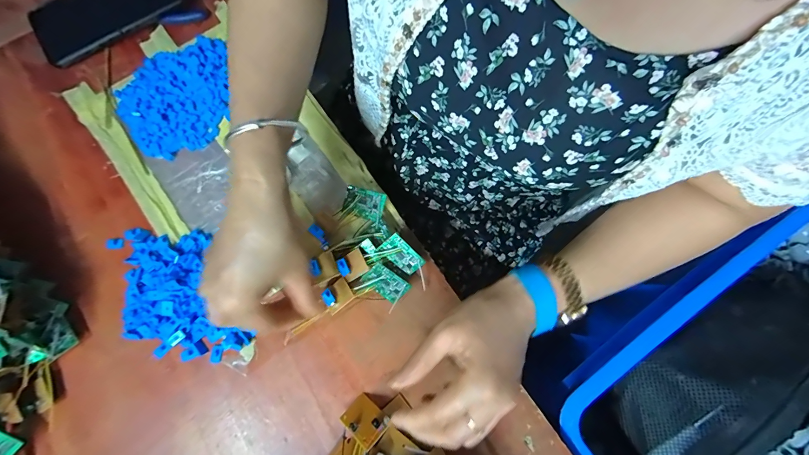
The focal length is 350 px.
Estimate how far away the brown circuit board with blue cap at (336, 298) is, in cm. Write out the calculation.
Edge pixels: (326, 312), (352, 290)
Physical size ≈ 3.2 cm
Size in the image = √((352 − 326)² + (312 − 290)²) = 34 px
Depth = focal length × physical size / size in the image = 350 × 3.2 / 34 = 32.9 cm
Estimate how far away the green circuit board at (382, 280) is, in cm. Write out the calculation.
Edge pixels: (365, 273), (401, 298)
Physical size ≈ 4.2 cm
Size in the image = √((401 − 365)² + (298 − 273)²) = 44 px
Depth = focal length × physical size / size in the image = 350 × 4.2 / 44 = 33.4 cm
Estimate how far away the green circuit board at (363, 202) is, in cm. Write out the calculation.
Edge pixels: (345, 199), (384, 210)
Physical size ≈ 4.2 cm
Size in the image = √((384 − 345)² + (210 − 199)²) = 41 px
Depth = focal length × physical size / size in the image = 350 × 4.2 / 41 = 35.9 cm
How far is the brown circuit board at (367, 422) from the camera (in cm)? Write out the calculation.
Edge pixels: (348, 407), (379, 439)
Physical size ≈ 4.0 cm
Size in the image = √((379 − 348)² + (439 − 407)²) = 45 px
Depth = focal length × physical size / size in the image = 350 × 4.0 / 45 = 31.1 cm
